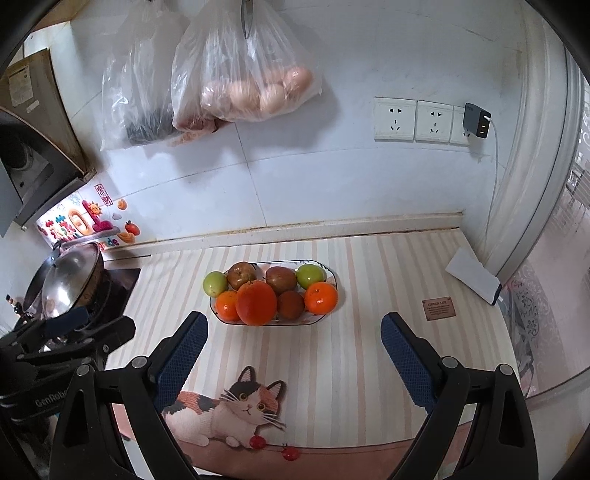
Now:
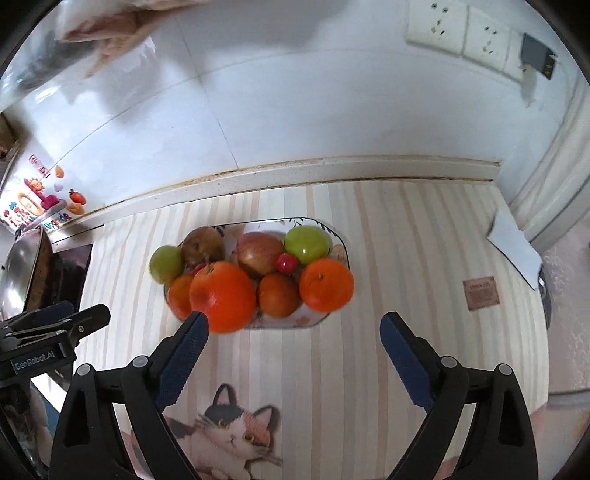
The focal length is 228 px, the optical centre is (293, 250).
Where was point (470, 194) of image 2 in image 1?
[435, 239]
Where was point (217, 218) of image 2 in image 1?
[250, 258]
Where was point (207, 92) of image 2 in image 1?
[251, 173]
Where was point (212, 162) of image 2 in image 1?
[249, 219]
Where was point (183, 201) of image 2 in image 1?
[223, 245]
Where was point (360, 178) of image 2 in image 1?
[350, 234]
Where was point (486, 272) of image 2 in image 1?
[443, 294]
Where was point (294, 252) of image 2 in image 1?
[302, 278]
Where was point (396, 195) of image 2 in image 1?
[375, 245]
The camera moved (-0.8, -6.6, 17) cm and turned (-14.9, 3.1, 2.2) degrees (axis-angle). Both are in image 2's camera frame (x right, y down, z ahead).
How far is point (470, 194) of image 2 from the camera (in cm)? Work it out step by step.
Same point in image 1: (435, 239)
Lens distortion: too large to triangulate
Estimated depth: about 34.1 cm
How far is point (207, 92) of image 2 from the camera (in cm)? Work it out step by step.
Same point in image 1: (251, 173)
Lens distortion: too large to triangulate
Estimated depth: about 23.7 cm
